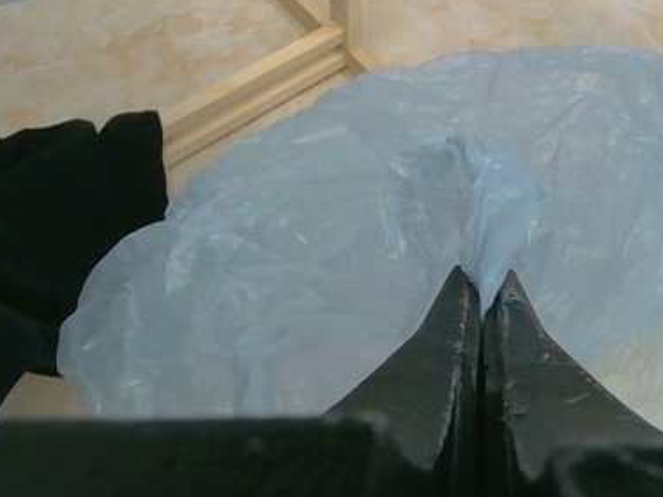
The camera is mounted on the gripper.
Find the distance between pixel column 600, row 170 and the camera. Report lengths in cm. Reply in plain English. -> The estimated depth of pixel column 600, row 170 from the camera is 36.8 centimetres.
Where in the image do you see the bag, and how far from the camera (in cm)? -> column 575, row 170, 36.6 centimetres
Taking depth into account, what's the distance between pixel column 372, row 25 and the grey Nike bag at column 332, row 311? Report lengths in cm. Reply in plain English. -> I can't spot any grey Nike bag.
